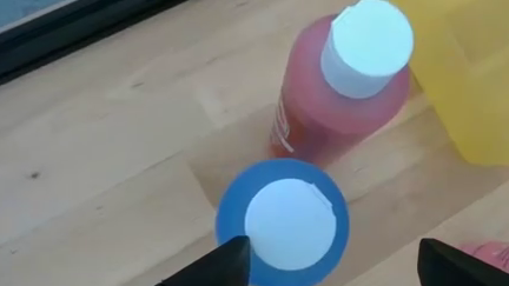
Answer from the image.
Would the gripper still be short of the red-pink bottle at (x=346, y=84) after advancing 0.02 metres in the direction it points? Write 1 for yes and 0 for no.
1

Would the gripper still be short of the blue paint bottle at (x=282, y=226) after advancing 0.026 metres in the direction it points? Write 1 for yes and 0 for no.
0

you need to point at the red-pink bottle at (x=346, y=84) - up or down in your camera picture?
up

